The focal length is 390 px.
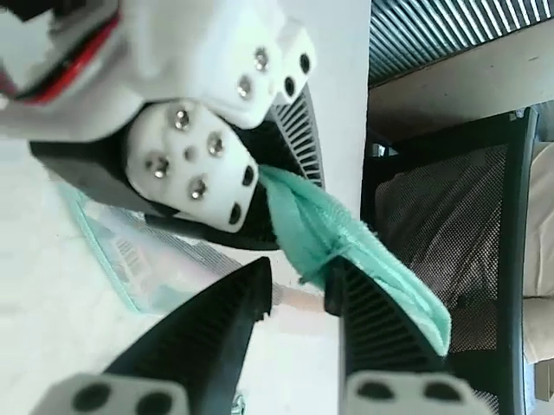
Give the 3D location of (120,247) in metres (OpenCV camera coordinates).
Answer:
(-0.098, 0.030, 0.255)

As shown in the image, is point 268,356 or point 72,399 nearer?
point 72,399

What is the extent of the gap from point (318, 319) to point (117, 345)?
0.22 m

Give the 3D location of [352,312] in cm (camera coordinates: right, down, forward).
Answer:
(2.0, 2.8, 9.8)

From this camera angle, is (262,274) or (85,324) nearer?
(262,274)

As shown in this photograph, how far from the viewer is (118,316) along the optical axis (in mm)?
256

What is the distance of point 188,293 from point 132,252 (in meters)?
0.06

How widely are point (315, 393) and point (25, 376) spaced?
11.41 inches

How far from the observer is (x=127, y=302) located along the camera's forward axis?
261 mm

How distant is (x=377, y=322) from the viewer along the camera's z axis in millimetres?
93

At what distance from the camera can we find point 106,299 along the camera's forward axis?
0.25m

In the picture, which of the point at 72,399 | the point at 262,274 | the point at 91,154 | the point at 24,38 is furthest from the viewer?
the point at 24,38

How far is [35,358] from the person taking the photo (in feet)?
0.73

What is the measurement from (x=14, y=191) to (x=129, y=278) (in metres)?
0.09

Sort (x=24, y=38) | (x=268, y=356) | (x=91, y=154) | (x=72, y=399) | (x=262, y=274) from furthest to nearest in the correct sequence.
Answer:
(x=268, y=356) > (x=24, y=38) > (x=262, y=274) > (x=91, y=154) > (x=72, y=399)

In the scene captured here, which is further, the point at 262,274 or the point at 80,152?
the point at 262,274

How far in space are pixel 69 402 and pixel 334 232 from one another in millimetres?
94

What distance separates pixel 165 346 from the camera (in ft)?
0.28

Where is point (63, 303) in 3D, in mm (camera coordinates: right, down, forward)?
(-123, 60, 232)

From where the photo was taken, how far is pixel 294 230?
0.455ft

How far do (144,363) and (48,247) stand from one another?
0.18 meters

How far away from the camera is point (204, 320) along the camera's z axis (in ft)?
0.32

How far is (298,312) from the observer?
1.270 feet
